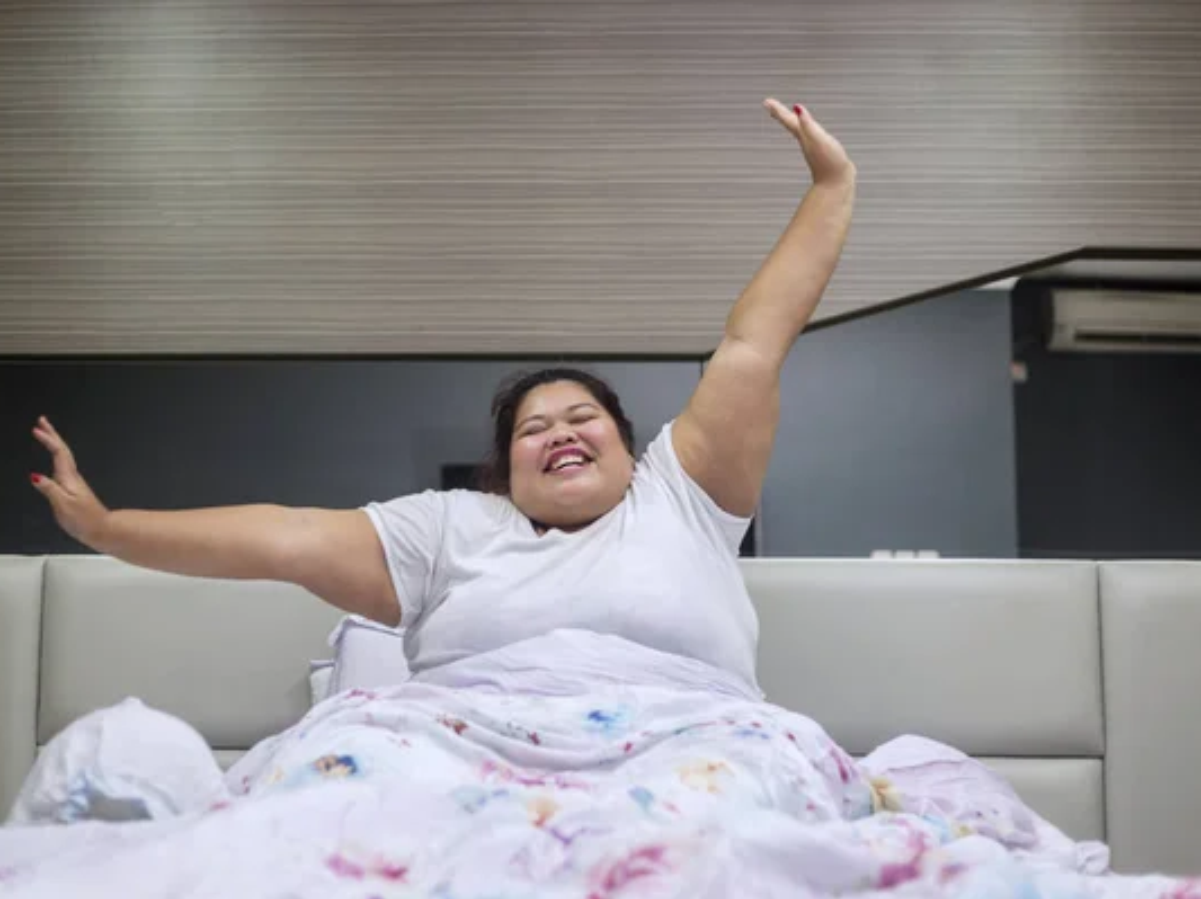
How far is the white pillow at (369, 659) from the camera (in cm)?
223.0
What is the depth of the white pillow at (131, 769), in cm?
129.3
